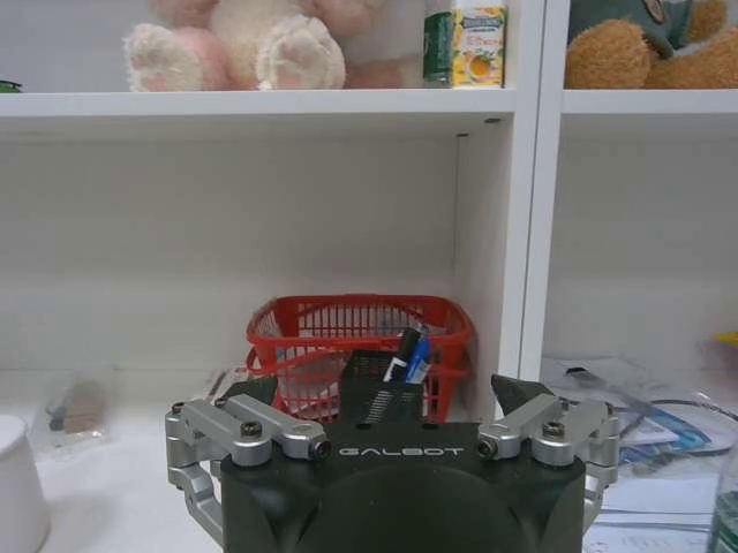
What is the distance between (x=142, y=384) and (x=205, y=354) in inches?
3.65

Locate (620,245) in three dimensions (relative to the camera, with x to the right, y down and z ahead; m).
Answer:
(0.360, -0.048, 0.631)

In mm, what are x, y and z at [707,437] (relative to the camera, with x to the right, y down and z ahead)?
(346, 159, 453)

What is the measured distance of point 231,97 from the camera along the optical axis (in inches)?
14.26

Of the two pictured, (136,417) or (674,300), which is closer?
(136,417)

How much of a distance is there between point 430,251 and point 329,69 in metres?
0.316

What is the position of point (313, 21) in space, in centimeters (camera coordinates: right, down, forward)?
(-4.2, -21.0, 36.3)

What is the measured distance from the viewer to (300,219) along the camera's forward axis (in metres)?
0.624

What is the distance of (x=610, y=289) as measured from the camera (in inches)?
25.43

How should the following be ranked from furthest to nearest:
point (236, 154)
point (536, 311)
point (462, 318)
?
point (236, 154) → point (462, 318) → point (536, 311)

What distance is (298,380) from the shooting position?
486 millimetres

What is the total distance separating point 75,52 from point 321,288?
1.451 feet

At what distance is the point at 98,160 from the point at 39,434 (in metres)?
0.352

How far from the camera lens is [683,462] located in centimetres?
42.2

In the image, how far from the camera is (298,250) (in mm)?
634

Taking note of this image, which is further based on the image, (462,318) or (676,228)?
(676,228)

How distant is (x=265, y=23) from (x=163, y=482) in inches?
17.75

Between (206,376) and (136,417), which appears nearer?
(136,417)

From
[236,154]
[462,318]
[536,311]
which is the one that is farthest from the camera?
[236,154]

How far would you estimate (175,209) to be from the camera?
0.622 m

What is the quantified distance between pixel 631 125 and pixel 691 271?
1.052ft

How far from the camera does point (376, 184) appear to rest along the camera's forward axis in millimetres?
613

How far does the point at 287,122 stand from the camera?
1.385 ft
